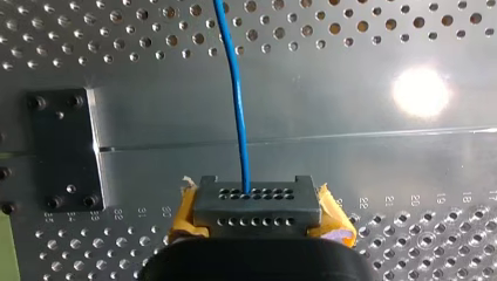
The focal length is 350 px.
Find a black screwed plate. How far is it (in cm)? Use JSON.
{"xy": [58, 152], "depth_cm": 28.2}
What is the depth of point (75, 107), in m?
0.271
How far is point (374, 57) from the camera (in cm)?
26.1
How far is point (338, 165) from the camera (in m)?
0.278
